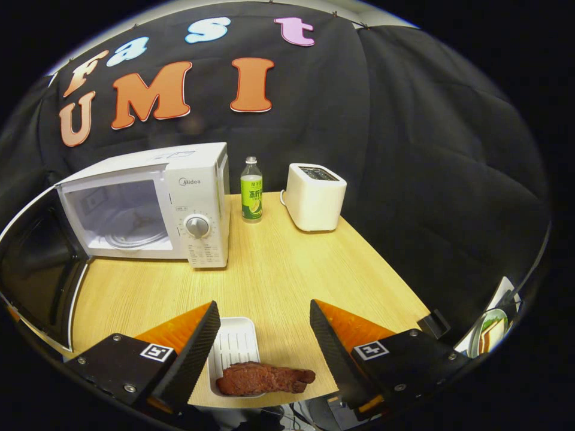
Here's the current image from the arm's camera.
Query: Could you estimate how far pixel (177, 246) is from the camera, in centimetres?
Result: 36.3 centimetres
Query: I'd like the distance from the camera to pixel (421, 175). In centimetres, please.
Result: 58.2 centimetres
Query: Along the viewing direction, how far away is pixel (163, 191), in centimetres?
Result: 28.8 centimetres
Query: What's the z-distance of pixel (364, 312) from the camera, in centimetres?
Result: 29.4 centimetres
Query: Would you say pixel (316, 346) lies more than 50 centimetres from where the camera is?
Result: no
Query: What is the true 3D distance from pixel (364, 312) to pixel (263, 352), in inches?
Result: 7.8 inches
